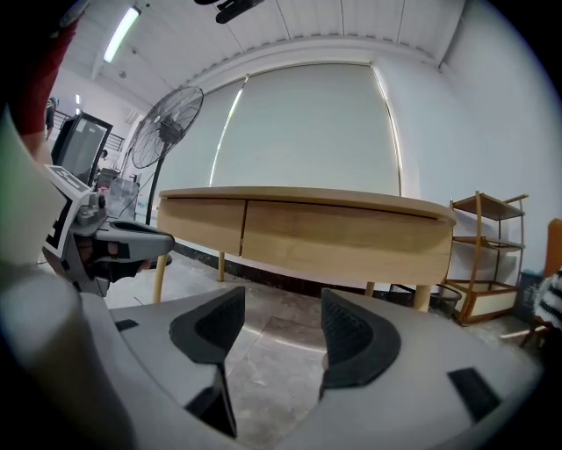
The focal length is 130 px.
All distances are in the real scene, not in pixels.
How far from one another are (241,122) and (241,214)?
151.7 centimetres

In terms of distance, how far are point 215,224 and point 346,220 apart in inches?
10.43

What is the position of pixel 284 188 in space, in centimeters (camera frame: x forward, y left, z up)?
(20.2, -0.3, 5.6)

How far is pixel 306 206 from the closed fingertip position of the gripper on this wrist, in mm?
148

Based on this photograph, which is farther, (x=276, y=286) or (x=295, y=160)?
(x=295, y=160)

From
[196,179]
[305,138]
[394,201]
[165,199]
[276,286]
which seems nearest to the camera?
[394,201]

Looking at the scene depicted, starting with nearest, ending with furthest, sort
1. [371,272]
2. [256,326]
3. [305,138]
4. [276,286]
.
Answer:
[371,272] < [256,326] < [276,286] < [305,138]

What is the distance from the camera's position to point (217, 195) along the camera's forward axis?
0.837 ft

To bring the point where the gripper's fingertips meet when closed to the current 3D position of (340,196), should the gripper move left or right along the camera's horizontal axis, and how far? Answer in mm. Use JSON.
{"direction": "right", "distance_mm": 88}

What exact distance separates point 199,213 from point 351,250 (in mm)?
340

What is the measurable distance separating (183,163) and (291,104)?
1.57m

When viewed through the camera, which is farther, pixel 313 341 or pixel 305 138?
pixel 305 138

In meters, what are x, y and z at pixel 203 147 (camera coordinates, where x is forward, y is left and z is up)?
(1.373, 0.994, 0.966)

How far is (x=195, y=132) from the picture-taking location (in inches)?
58.23

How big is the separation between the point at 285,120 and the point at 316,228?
1.31 meters

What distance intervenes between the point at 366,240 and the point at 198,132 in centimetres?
226.4

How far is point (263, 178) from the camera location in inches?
42.73

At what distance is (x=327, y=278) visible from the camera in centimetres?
70.9

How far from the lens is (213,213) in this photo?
0.927 feet

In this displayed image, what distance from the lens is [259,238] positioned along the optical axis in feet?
0.81

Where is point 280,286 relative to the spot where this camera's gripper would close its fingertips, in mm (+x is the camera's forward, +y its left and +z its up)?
(679, 8, -331)

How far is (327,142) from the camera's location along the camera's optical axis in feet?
3.12

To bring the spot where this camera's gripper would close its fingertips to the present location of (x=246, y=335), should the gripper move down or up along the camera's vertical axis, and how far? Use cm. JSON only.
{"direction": "down", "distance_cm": 33.1}

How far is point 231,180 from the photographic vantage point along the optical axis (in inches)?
46.64

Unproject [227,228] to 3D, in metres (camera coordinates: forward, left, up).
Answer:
(0.268, 0.116, -0.007)

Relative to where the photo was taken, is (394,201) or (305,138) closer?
(394,201)

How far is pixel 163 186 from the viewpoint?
5.262 feet
